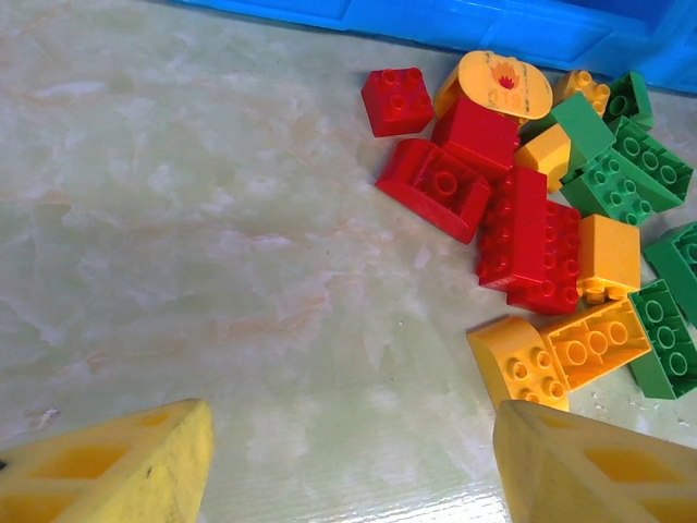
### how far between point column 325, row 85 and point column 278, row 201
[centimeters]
8.0

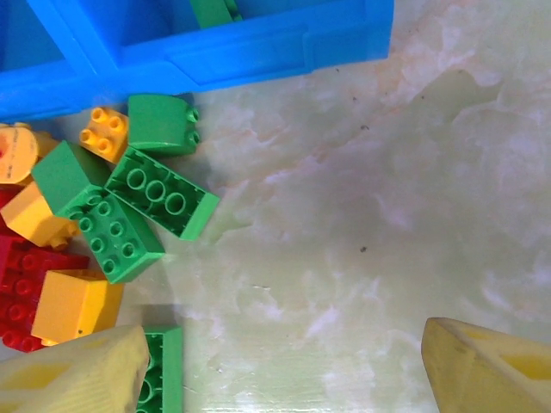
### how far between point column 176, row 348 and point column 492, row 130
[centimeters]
21.8

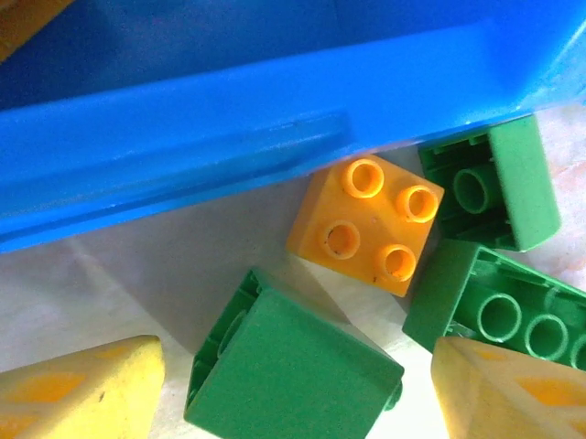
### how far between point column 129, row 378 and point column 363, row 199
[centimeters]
6.7

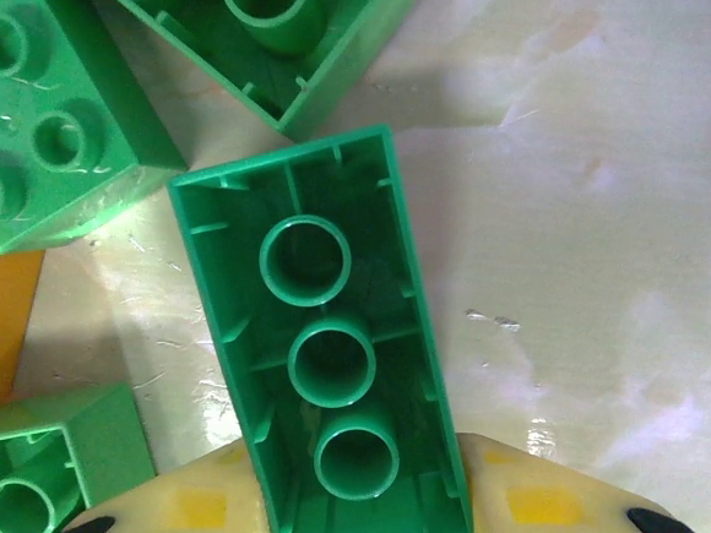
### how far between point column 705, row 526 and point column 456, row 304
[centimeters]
7.0

